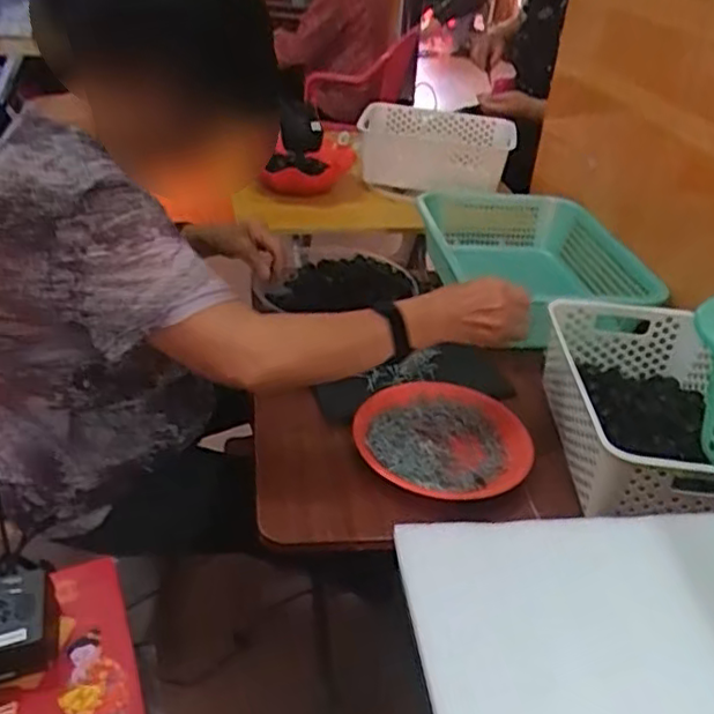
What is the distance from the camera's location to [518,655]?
0.342 meters

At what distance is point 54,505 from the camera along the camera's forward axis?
2.758ft

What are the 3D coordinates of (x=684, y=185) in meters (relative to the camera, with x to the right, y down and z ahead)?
(0.680, -0.356, 1.504)

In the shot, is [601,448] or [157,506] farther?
[157,506]

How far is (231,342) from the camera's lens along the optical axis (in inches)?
26.02

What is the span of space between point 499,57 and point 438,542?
2308 millimetres

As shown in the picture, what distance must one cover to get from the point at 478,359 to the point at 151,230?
48.1 centimetres

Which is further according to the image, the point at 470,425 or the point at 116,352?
the point at 470,425

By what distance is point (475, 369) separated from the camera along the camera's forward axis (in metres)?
0.972

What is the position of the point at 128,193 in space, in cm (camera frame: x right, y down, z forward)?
(-21.4, -15.3, 67.9)

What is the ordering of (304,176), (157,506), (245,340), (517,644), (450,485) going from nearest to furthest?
(517,644) → (245,340) → (450,485) → (157,506) → (304,176)

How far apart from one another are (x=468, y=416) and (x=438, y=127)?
108.0 cm

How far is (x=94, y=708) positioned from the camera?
0.614m

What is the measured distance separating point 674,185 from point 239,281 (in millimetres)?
958

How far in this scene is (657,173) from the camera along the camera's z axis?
1.486 meters

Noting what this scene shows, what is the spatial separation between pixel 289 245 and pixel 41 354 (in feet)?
1.504

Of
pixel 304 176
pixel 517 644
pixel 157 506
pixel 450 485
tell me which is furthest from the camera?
pixel 304 176

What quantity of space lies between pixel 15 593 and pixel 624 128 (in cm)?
132.7

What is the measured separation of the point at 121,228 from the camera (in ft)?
2.223

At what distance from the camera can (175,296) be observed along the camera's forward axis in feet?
2.222

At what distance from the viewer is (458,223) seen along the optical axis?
1367 mm

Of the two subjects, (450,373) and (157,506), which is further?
(450,373)

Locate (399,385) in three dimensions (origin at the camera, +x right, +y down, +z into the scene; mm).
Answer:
(51, 34, 881)
